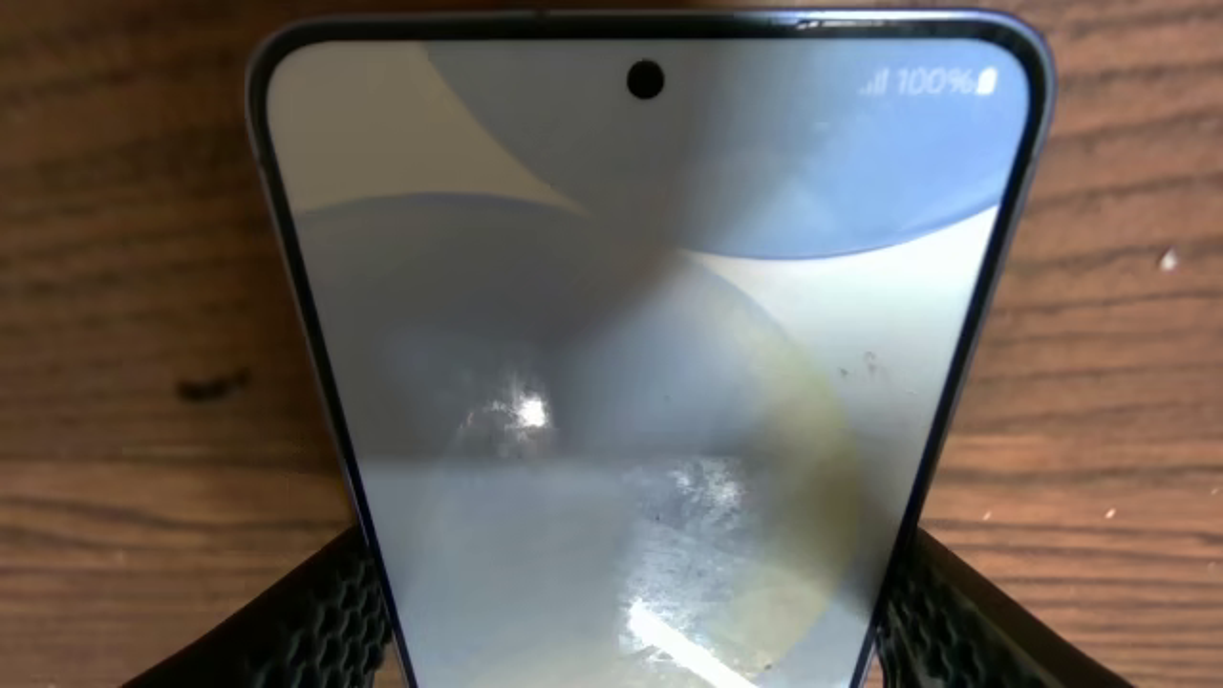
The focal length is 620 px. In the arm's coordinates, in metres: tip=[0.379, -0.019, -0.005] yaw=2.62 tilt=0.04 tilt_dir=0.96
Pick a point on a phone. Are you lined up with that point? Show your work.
Phone: pixel (646, 220)
Spot straight below the gripper: (607, 564)
Offset right in the picture ≈ 0.003 m
Offset up in the picture ≈ 0.056 m
Picture right, in the arm's axes = (cos(yaw), sin(yaw)) = (cos(2.62), sin(2.62)) = (-0.867, 0.498)
Picture up, in the arm's axes = (-sin(yaw), cos(yaw)) = (-0.498, -0.867)
Move = offset right · picture right + offset up · picture up = 0.003 · (-0.867, 0.498) + 0.056 · (-0.498, -0.867) = (-0.030, -0.047) m
Goal = tip + move = (0.379, -0.019) + (-0.030, -0.047) = (0.349, -0.066) m
Distance to move = √((-0.030)² + (-0.047)²) = 0.056 m
Lined up (within 0.02 m)? 0.056 ≥ 0.02, so no
